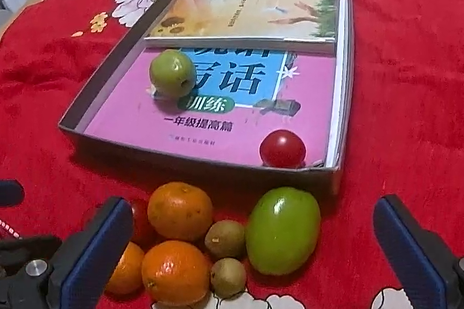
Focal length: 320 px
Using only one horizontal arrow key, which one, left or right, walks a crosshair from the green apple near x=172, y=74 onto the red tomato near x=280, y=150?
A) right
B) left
A) right
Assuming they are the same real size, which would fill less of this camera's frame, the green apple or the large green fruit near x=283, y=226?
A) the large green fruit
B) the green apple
B) the green apple
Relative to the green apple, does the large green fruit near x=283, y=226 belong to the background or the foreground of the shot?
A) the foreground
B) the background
A) the foreground
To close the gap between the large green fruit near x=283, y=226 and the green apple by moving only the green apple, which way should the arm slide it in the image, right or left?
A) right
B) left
A) right
